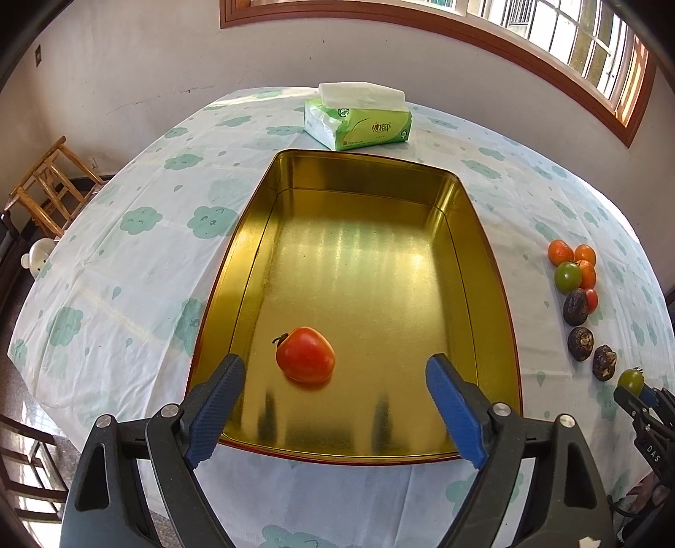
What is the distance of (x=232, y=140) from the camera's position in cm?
33.0

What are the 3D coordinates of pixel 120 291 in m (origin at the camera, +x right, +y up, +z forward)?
(-0.199, -0.005, 0.179)

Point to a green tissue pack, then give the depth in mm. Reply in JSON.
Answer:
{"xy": [359, 120], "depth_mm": 285}

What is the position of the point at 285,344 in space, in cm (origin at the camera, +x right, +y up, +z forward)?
(-2.9, -3.3, 14.3)

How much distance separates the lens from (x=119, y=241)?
21.2cm

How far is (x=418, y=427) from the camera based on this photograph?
0.473 ft

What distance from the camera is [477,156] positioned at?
36.4 centimetres

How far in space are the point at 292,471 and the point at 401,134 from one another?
41.6cm

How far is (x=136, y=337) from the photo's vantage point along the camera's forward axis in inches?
6.27

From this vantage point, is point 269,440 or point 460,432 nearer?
point 460,432

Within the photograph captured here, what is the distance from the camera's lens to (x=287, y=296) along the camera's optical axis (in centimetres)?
19.1

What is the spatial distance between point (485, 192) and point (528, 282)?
0.149m

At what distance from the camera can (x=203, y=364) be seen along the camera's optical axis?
0.118 meters

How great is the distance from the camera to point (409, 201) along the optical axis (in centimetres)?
25.9

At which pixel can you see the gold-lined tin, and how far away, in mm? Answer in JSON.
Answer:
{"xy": [371, 236], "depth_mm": 230}

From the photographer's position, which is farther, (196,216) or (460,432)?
(196,216)

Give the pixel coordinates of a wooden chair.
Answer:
[51, 185]

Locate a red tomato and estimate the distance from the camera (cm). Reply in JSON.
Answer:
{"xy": [305, 360], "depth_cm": 13.9}

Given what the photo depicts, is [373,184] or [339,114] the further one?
[339,114]

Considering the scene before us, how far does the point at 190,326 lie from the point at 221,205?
0.447 feet

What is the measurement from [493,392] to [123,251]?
35.1cm
